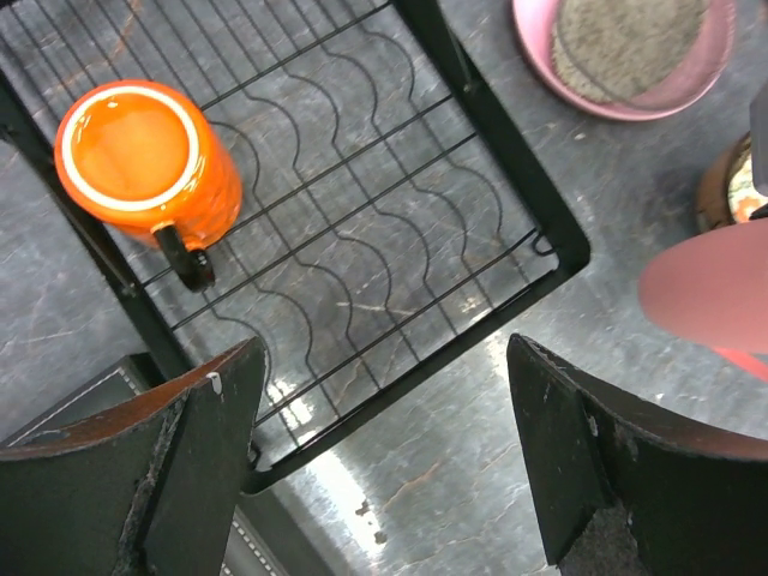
**Question:** Pulling a blind down over this picture from the top, which disappears first: the orange mug located at column 142, row 161 or the black handle located at column 193, row 267?
**Answer:** The orange mug.

**Question:** Which direction, left or right, would a camera pan that heads toward the orange mug located at column 142, row 161?
**Answer:** Left.

**Question:** If the pink shallow dish located at column 700, row 69 were slid straight up to the top edge of the photo, would it still be in the right half?
**Answer:** Yes.

